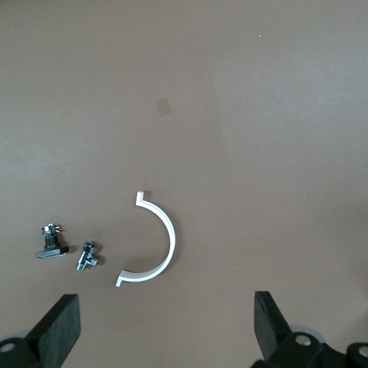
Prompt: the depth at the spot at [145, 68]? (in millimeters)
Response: About 556 millimeters.

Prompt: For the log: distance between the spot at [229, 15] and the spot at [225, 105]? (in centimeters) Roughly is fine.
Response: About 16 centimeters.

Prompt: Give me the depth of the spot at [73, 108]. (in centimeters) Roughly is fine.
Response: About 57 centimeters.

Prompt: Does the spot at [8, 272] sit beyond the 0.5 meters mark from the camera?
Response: Yes.

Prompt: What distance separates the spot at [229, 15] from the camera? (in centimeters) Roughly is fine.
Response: About 54 centimeters.

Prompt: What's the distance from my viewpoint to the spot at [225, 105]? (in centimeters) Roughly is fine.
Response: About 55 centimeters.

